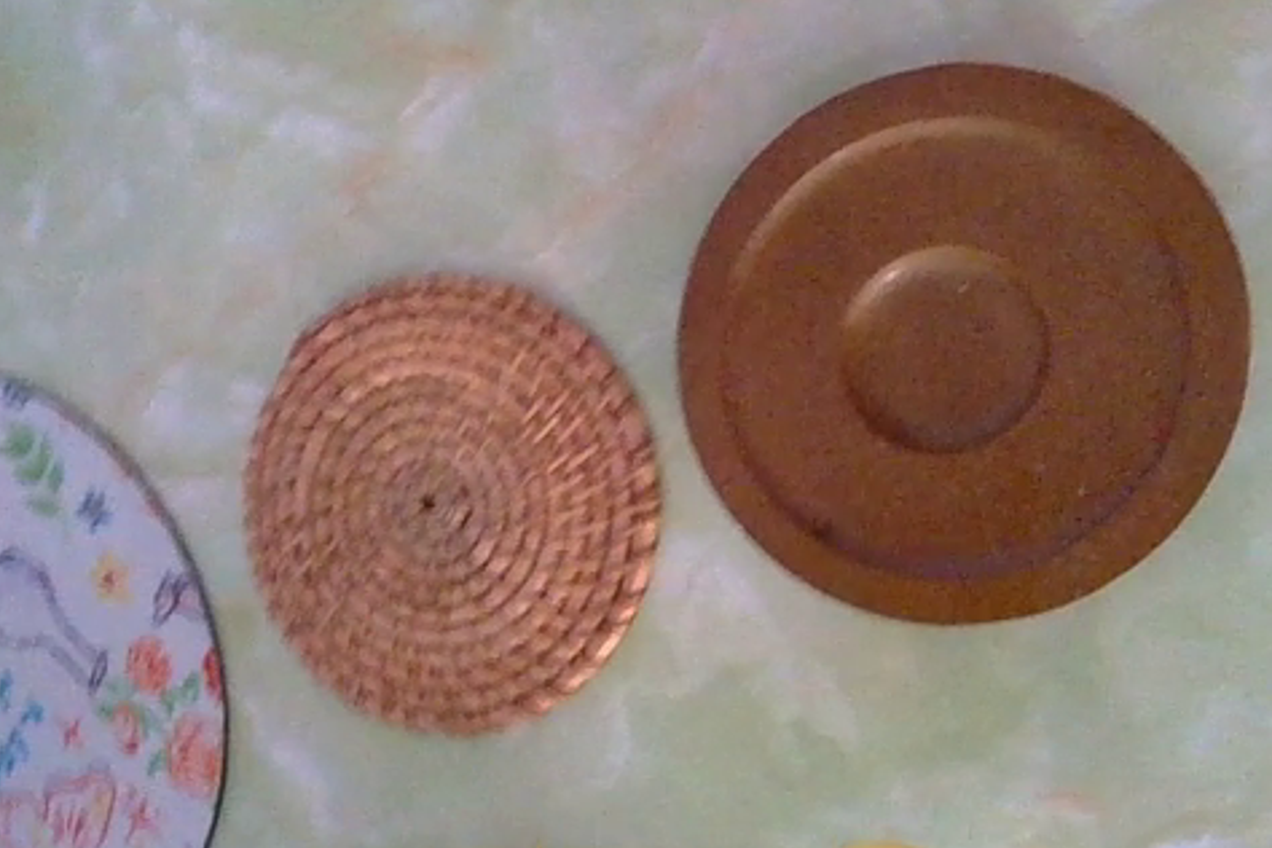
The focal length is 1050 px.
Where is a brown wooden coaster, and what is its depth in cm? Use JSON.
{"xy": [967, 323], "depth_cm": 20.6}
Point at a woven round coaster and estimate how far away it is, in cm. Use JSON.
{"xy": [454, 484], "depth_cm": 24.3}
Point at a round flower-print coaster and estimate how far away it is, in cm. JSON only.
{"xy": [17, 685], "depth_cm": 28.6}
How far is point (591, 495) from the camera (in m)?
0.233
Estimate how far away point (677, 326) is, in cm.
23.1
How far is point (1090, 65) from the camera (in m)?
0.205
